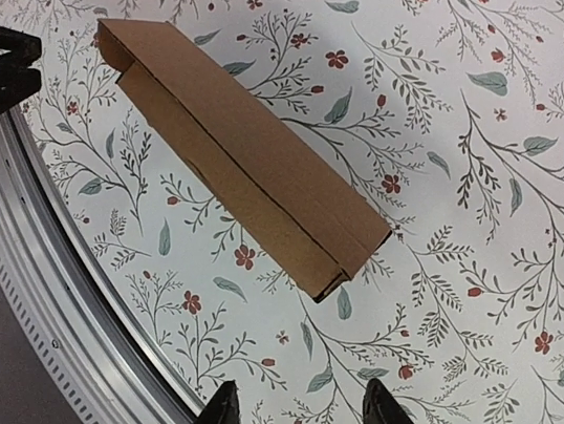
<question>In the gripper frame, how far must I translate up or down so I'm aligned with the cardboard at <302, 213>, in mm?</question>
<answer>up: 32</answer>
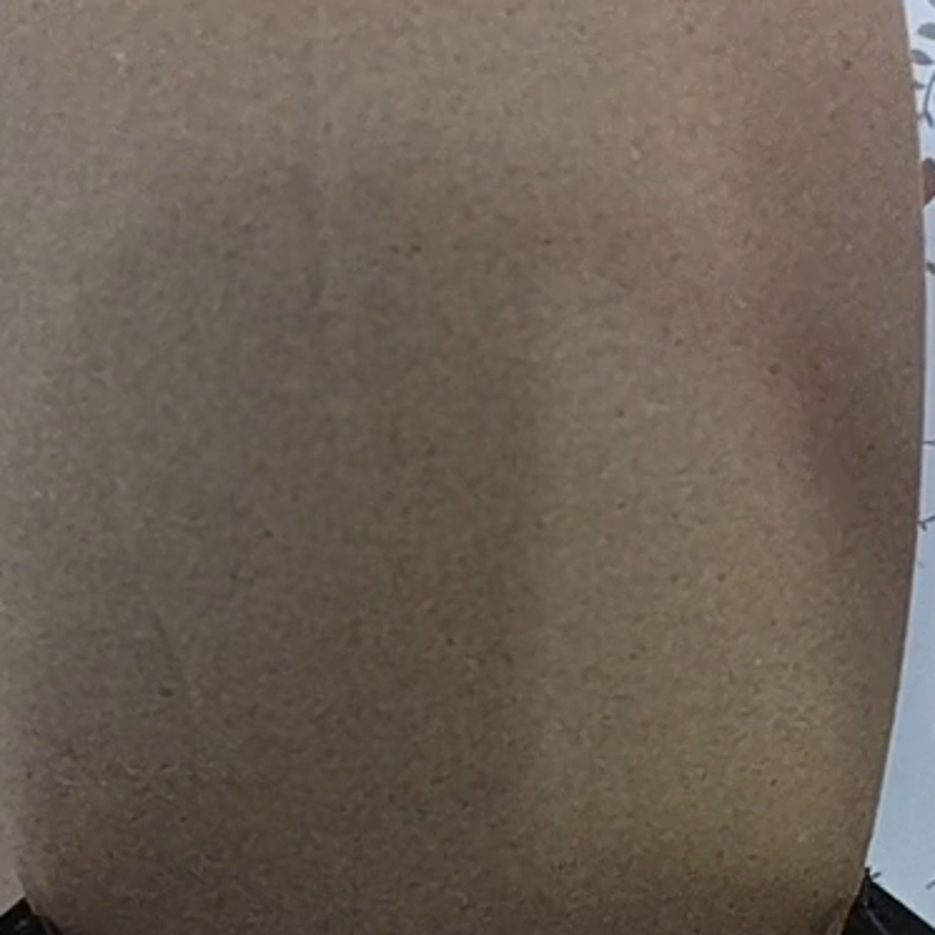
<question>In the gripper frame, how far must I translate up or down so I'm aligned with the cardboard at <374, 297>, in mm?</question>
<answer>up: 73</answer>
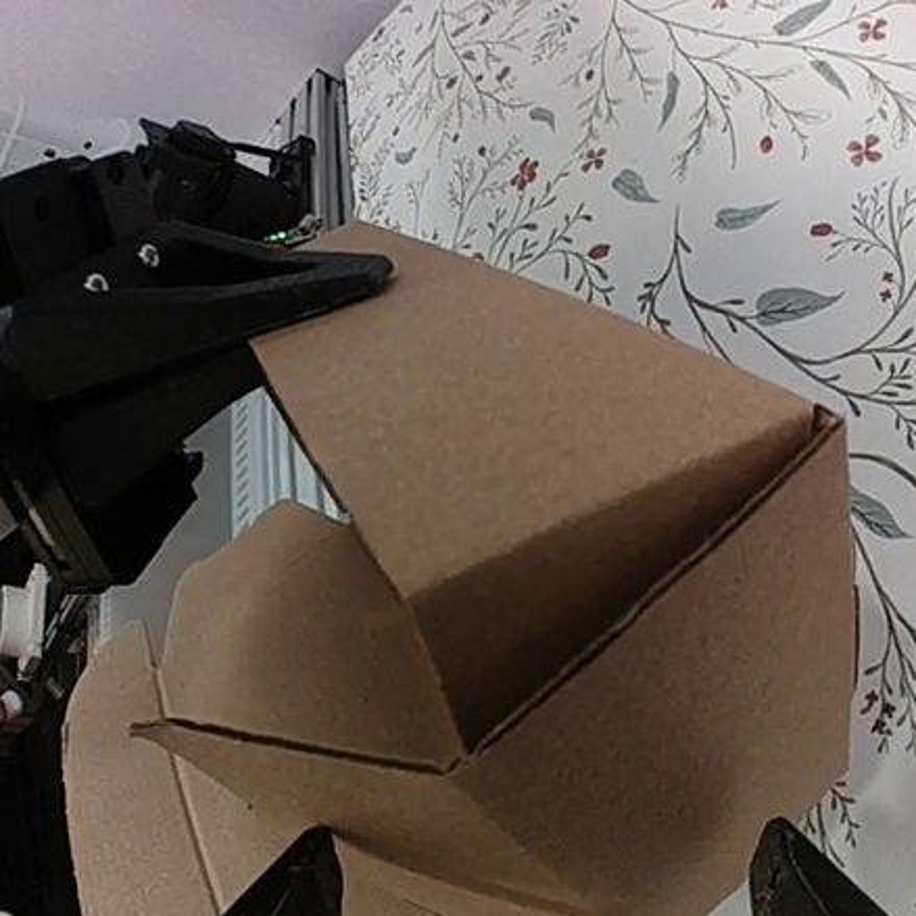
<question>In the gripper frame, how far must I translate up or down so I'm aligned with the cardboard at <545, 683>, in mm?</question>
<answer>up: 42</answer>
